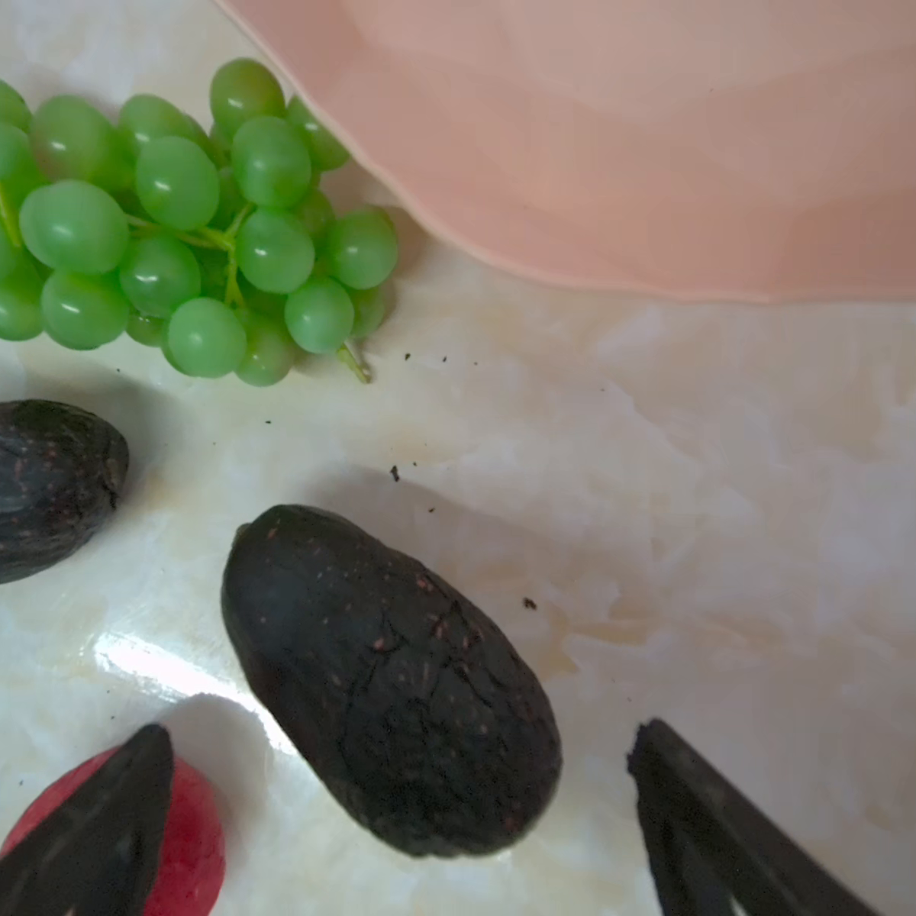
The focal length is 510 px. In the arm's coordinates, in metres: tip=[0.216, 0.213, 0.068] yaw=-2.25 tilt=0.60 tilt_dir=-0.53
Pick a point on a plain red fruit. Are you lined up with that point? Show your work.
Plain red fruit: pixel (191, 856)
Going straight down, the gripper lands at: (397, 728)
Gap right in the image ≈ -0.054 m
Gap up in the image ≈ -0.037 m
Image right, in the arm's axes = (cos(yaw), sin(yaw)) = (cos(-2.25), sin(-2.25)) = (-0.628, -0.778)
Image up, in the arm's axes = (-sin(yaw), cos(yaw)) = (0.778, -0.628)
Move = gap right × image right + gap up × image up = -0.054 × (-0.628, -0.778) + (-0.037) × (0.778, -0.628) = (0.005, 0.065) m
Goal = tip + move = (0.216, 0.213) + (0.005, 0.065) = (0.221, 0.278) m
Distance to move = √(0.005² + 0.065²) = 0.065 m
Lined up (within 0.02 m)? 0.065 ≥ 0.02, so no
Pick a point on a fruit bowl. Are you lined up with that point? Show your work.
Fruit bowl: pixel (750, 150)
Going straight down, the gripper lands at: (397, 728)
Gap right in the image ≈ 0.097 m
Gap up in the image ≈ 0.136 m
Image right, in the arm's axes = (cos(yaw), sin(yaw)) = (cos(-2.25), sin(-2.25)) = (-0.628, -0.778)
Image up, in the arm's axes = (-sin(yaw), cos(yaw)) = (0.778, -0.628)
Move = gap right × image right + gap up × image up = 0.097 × (-0.628, -0.778) + 0.136 × (0.778, -0.628) = (0.045, -0.161) m
Goal = tip + move = (0.216, 0.213) + (0.045, -0.161) = (0.261, 0.052) m
Distance to move = √(0.045² + (-0.161)²) = 0.167 m
Lined up (within 0.02 m)? 0.167 ≥ 0.02, so no
